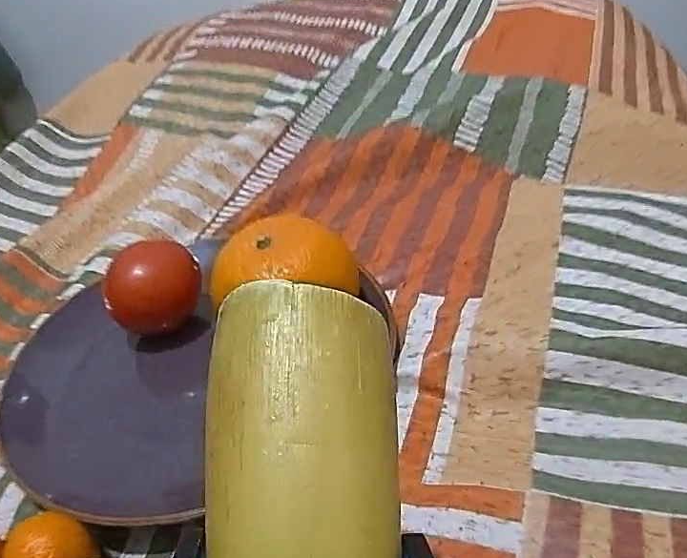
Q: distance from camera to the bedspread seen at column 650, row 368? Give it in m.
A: 0.226m
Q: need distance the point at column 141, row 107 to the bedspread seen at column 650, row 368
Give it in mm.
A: 478mm
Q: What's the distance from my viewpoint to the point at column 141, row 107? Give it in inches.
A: 20.6in
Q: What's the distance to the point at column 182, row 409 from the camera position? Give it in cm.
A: 24.8cm
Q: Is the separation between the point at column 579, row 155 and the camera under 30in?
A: Yep
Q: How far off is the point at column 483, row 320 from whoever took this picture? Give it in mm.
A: 253mm
